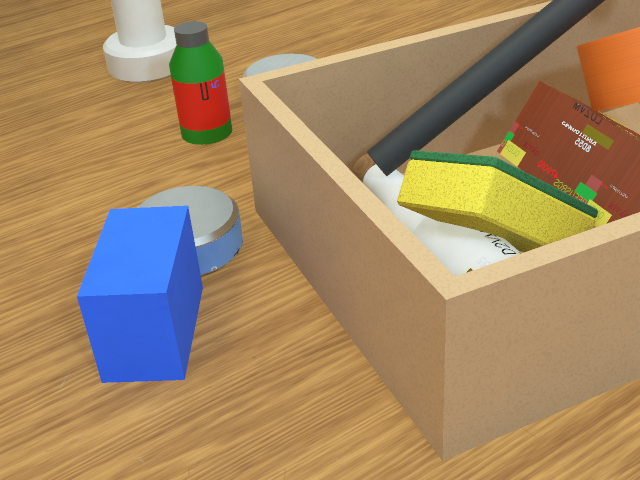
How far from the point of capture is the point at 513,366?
0.491 metres

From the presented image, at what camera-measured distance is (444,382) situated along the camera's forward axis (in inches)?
18.60

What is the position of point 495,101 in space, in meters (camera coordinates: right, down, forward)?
(0.152, -0.120, 0.766)

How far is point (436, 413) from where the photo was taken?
1.627 feet

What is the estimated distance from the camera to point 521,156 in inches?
26.06

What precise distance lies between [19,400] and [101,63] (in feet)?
1.755

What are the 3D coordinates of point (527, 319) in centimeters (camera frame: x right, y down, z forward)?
(11.2, 4.3, 47.5)

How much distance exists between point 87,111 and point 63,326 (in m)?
0.345

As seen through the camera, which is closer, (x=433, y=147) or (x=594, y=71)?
(x=594, y=71)

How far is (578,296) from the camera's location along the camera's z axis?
1.585 ft

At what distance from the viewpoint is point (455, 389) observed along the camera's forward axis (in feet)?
1.574

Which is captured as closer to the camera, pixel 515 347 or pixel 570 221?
pixel 515 347

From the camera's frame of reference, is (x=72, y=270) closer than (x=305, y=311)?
No

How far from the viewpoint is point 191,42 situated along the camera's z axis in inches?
30.96

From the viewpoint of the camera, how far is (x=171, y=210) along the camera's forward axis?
0.610m

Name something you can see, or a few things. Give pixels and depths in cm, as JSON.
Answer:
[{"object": "block", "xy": [142, 295], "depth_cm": 53.6}]

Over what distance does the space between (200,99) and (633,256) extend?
0.450 m

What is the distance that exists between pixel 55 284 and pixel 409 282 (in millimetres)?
317
